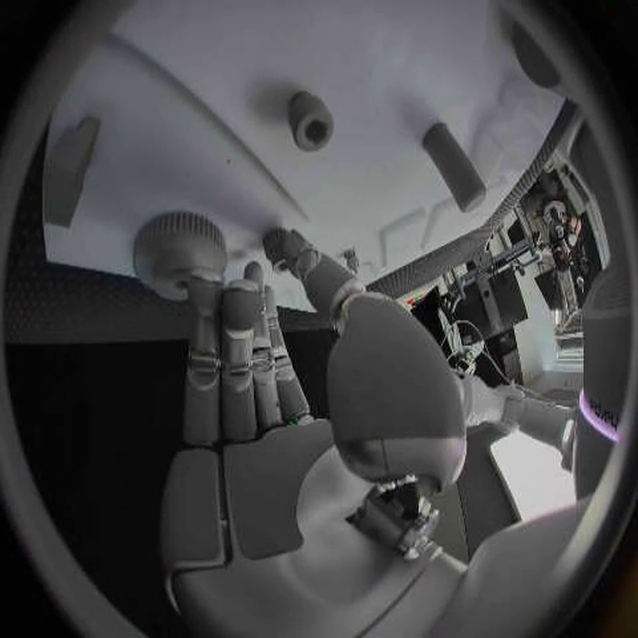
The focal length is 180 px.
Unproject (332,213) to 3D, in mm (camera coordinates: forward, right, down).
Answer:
(109, 13, -55)

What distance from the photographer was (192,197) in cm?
7.0

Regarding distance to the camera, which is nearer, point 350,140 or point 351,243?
point 350,140

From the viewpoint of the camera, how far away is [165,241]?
7.1 centimetres

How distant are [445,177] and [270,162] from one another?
0.08m

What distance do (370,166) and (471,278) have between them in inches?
49.52

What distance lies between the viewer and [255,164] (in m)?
0.07

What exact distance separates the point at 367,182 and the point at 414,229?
0.362ft

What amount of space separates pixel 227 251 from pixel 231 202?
0.04 meters

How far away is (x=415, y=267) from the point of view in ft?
1.16

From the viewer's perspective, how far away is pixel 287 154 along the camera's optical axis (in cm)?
6.2

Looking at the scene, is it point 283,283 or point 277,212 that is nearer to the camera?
point 277,212

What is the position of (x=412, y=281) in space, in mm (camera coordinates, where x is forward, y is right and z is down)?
(468, 288, -88)

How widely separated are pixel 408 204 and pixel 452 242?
24.1cm

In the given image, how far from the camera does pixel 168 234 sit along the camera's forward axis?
0.07 m

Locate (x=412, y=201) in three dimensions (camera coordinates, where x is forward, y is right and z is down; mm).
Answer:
(131, 87, -83)

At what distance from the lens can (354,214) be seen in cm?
12.7

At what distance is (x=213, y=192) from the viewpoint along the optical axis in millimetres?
74

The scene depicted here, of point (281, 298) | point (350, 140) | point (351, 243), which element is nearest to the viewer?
point (350, 140)

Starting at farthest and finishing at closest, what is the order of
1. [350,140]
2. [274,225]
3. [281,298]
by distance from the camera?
[281,298], [274,225], [350,140]

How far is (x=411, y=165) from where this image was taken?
86 millimetres

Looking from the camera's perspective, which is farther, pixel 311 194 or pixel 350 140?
pixel 311 194

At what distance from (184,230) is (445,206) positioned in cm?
23.1
